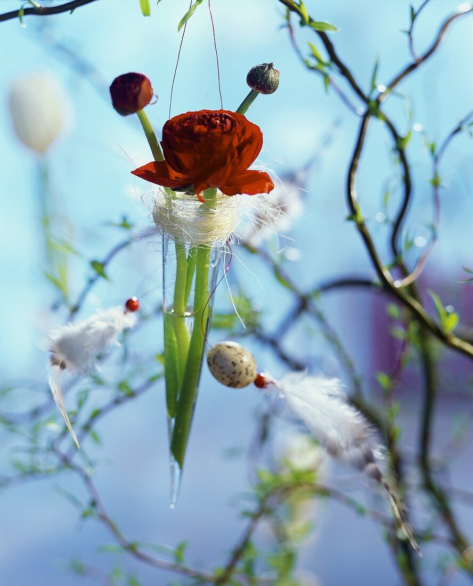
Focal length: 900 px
<question>Please report the distance between the lens and the spot at pixel 96,332.</question>
<answer>19.7 in</answer>
<question>Check whether the distance from the camera to the hanging glass vase is below 9 in.</question>
<answer>No</answer>
<question>Depth of the speckled quail egg from the viewer?</question>
<answer>19.1 in</answer>
<question>Depth reading at the white feather at 339,430?</question>
<answer>19.8 in</answer>
<question>How far is the spot at pixel 187,156 from me, looking through this camera?</question>
<answer>16.9 in</answer>
<question>the depth at the thin thread at 209,301?</question>
<answer>19.4 in</answer>
